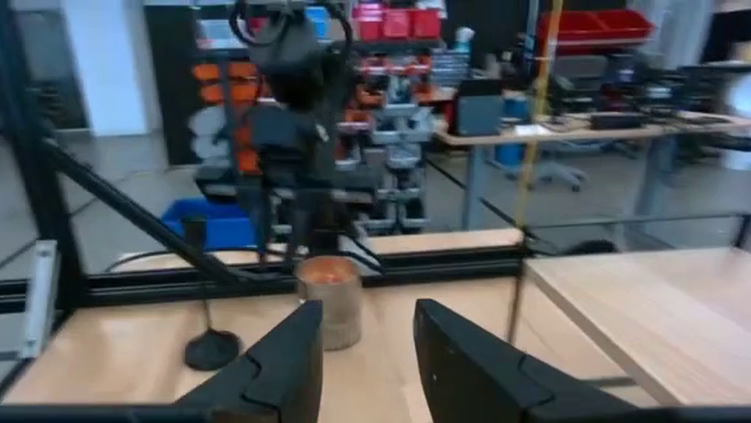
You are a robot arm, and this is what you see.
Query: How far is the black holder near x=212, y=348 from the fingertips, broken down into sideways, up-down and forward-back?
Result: 14 centimetres to the left, 24 centimetres down and 33 centimetres forward in the gripper frame.
